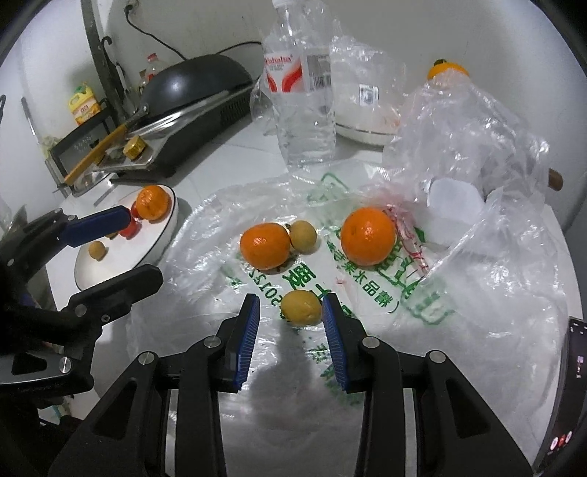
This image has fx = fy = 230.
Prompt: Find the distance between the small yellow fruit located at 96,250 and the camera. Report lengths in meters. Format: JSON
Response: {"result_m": 0.218}

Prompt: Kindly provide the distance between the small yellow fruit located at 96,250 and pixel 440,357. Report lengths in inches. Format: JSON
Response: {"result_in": 13.8}

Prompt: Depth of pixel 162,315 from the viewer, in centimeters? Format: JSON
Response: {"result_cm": 16.7}

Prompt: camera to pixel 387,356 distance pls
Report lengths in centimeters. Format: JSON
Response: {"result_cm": 6.9}

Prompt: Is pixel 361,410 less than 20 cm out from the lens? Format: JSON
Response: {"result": true}

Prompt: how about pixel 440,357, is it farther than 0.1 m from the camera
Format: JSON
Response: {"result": false}

